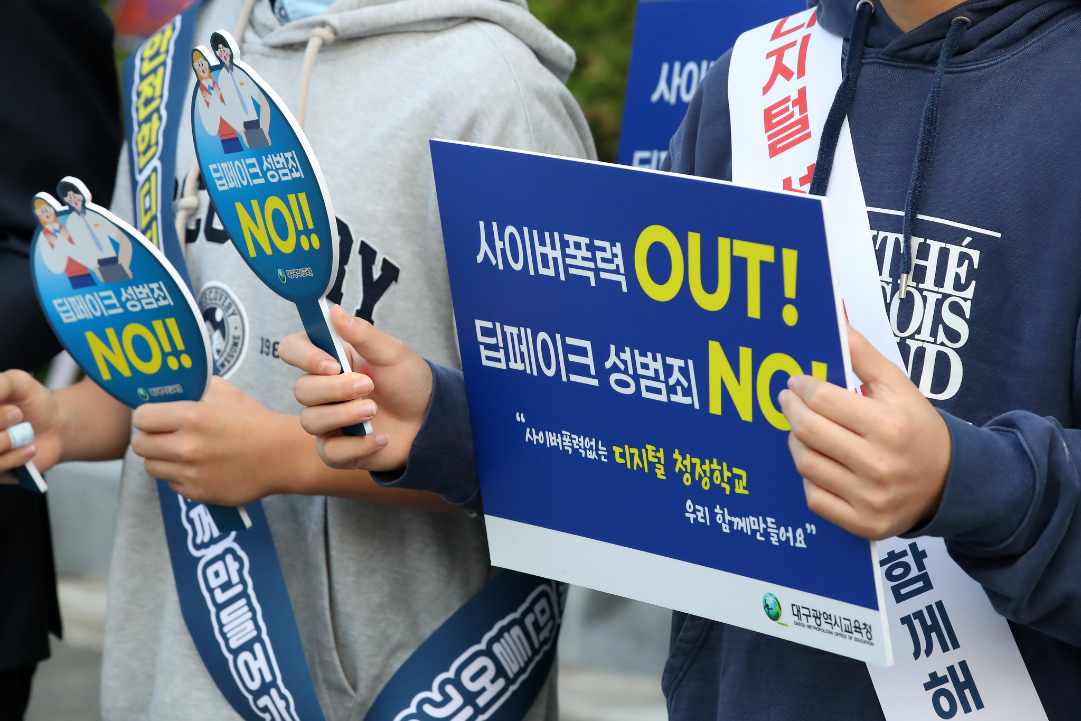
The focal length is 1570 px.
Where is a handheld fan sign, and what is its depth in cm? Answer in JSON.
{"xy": [266, 186], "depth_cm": 102.9}
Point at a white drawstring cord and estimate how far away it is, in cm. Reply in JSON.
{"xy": [310, 63], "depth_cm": 125.7}
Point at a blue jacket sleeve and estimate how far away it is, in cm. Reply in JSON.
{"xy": [442, 447], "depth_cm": 109.5}
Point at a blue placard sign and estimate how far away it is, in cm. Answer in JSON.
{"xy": [652, 387], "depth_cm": 97.9}
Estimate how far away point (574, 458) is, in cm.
103.4
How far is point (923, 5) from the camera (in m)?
1.028
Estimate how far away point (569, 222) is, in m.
0.978
